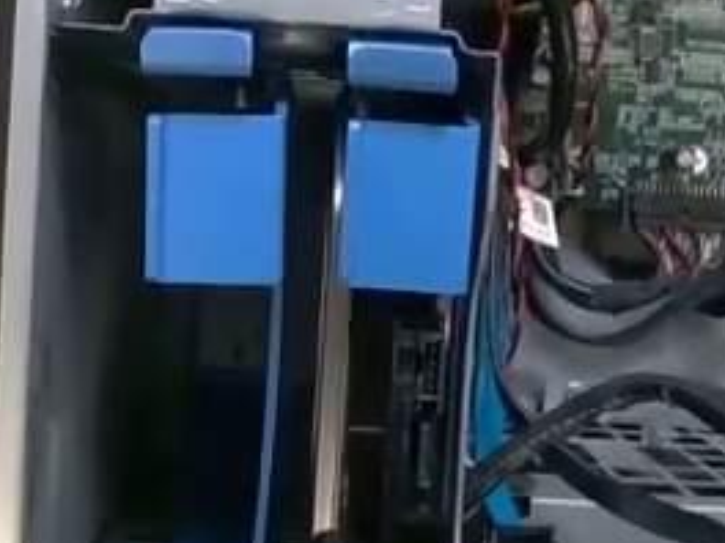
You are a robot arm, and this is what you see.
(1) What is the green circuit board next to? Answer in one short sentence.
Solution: The green circuit board is next to a bundle of black and red cables.
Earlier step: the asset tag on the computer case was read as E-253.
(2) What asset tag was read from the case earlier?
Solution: E-253
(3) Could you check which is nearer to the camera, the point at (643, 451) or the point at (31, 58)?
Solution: the point at (31, 58)
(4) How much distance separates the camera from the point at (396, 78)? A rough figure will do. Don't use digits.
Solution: six inches
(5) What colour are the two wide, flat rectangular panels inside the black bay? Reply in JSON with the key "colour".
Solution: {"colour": "blue"}
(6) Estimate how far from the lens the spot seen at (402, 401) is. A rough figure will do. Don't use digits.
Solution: seven inches
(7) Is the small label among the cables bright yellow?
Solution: No, it's white.
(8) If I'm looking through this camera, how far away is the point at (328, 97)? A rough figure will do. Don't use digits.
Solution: seven inches
